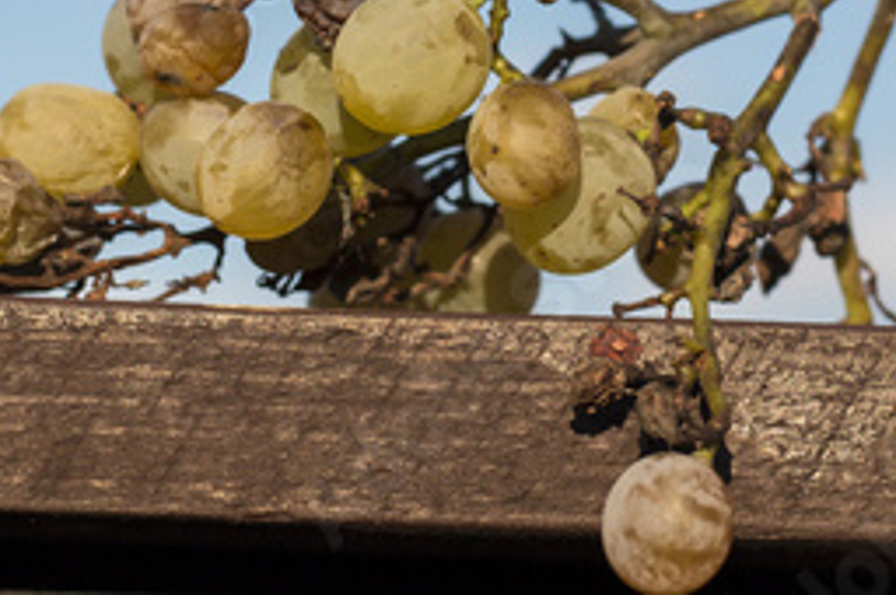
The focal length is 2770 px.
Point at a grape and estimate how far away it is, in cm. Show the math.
Location: (411, 61)
Edge pixels: (341, 92), (481, 26)
Span in the image = √((481 − 341)² + (92 − 26)²) = 155 px
True span ≈ 1.7 cm
Depth = focal length × true span ÷ span in the image = 2770 × 1.7 ÷ 155 = 30.4 cm
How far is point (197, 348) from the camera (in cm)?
27.3
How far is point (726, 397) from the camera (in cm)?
27.0
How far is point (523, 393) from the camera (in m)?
0.27
